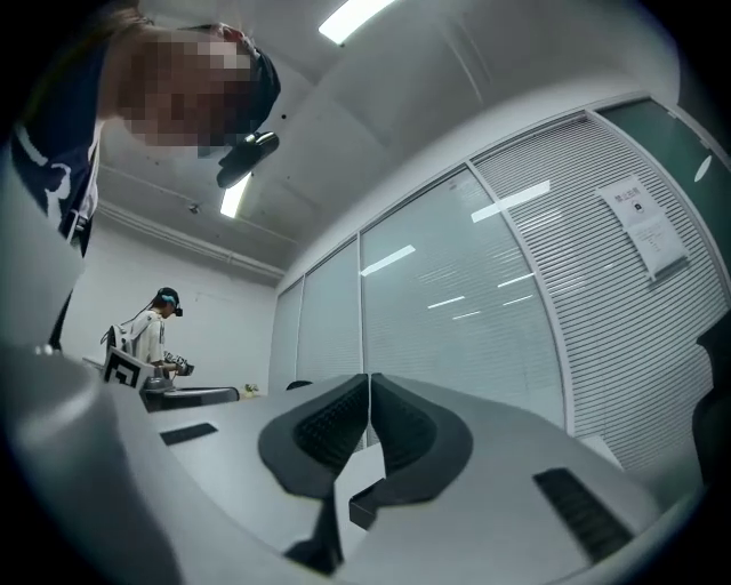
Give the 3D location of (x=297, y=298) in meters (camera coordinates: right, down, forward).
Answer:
(-0.985, 0.122, 2.342)

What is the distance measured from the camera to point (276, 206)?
8.930 feet

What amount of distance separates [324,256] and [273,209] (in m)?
1.790

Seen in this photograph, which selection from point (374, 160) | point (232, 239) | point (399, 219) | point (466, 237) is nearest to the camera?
point (466, 237)

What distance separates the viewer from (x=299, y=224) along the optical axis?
3.083 metres

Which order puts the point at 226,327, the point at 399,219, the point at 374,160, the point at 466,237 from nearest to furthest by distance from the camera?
the point at 466,237 < the point at 399,219 < the point at 374,160 < the point at 226,327

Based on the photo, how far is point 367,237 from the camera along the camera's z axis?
1.571 m

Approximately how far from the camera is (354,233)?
1688mm

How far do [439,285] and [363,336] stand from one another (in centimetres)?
64.3

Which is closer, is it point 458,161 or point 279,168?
point 458,161

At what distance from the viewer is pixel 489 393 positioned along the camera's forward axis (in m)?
0.596

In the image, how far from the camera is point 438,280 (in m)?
0.948

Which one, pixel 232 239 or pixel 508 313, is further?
pixel 232 239

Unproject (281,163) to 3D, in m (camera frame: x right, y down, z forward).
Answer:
(-1.281, -1.890, 2.092)

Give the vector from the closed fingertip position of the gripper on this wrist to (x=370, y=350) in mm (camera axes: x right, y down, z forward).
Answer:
(31, 364, 1054)

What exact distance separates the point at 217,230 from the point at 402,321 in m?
3.738

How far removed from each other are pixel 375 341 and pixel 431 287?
518mm

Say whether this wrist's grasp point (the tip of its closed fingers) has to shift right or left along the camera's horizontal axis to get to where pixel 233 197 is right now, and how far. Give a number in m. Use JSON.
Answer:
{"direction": "left", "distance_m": 1.572}

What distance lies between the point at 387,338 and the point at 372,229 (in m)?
0.986

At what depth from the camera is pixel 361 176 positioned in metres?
2.071

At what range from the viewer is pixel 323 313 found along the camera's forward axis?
1726 mm

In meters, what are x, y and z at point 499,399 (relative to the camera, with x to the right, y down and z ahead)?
(0.565, 0.466, 0.557)

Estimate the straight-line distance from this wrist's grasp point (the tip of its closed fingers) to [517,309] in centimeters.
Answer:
84.1

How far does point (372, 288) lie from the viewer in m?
1.318

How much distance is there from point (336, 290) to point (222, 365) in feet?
7.723

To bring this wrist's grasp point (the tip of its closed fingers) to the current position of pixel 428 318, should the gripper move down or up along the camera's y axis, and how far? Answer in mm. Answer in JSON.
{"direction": "down", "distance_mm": 103}

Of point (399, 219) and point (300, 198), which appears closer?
point (399, 219)
